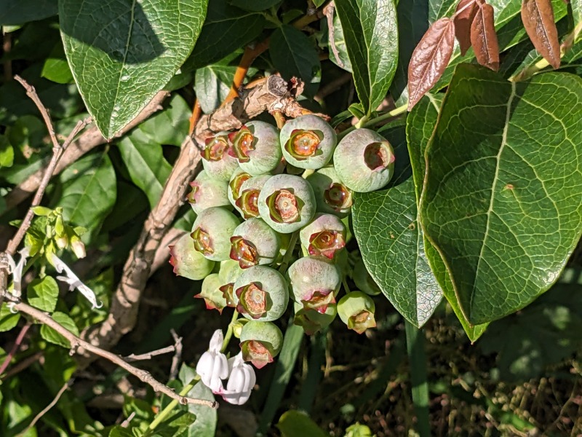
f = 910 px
Operator: So how much further back is the thin branch at pixel (105,355) than the cluster of unripe blueberry at pixel (277,226), then? I need it in m. Reply in plain English.
Robot: The depth of the thin branch at pixel (105,355) exceeds that of the cluster of unripe blueberry at pixel (277,226) by 0.049 m.
Operator: Tell me the distance from the camera to the spot at pixel (182,179). I need it in m. Reply in plain English.
Robot: The z-distance from the camera to the spot at pixel (182,179) is 0.234 m.
Operator: The green leaf at pixel (417,151): less than 0.4 m from camera? Reply YES or NO.
Robot: YES
Operator: How far off is the green leaf at pixel (417,151) from the cluster of unripe blueberry at pixel (277,226)? I need it in m. Reply in plain English.
Robot: The direct distance between the cluster of unripe blueberry at pixel (277,226) and the green leaf at pixel (417,151) works out to 0.030 m.
Operator: Could you estimate how far the unripe green blueberry at pixel (364,160) is from the camera? I need it in m. Reply in plain English.
Robot: The camera sees the unripe green blueberry at pixel (364,160) at a depth of 0.172 m.
Operator: Please give distance of the thin branch at pixel (105,355) from the reddish brown young leaf at pixel (430,59). I need it in m. Reply in plain English.
Robot: The direct distance between the thin branch at pixel (105,355) and the reddish brown young leaf at pixel (430,59) works out to 0.111 m.
Operator: I want to know how far the reddish brown young leaf at pixel (430,59) is from the camera. I need it in m. Reply in plain English.
Robot: The camera depth at the reddish brown young leaf at pixel (430,59) is 0.165 m.
Operator: Find which of the spot at pixel (9,151) and the spot at pixel (456,212) lies farther from the camera. Reply in plain English.
Robot: Of the spot at pixel (9,151) and the spot at pixel (456,212), the one with the larger depth is the spot at pixel (9,151).
